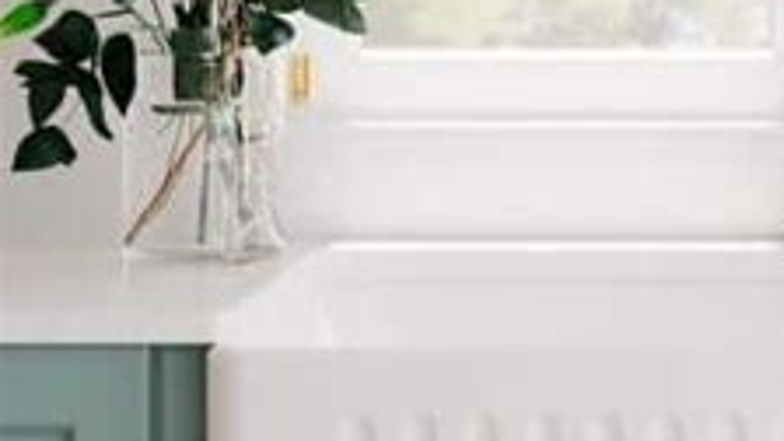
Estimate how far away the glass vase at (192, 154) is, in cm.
263.7
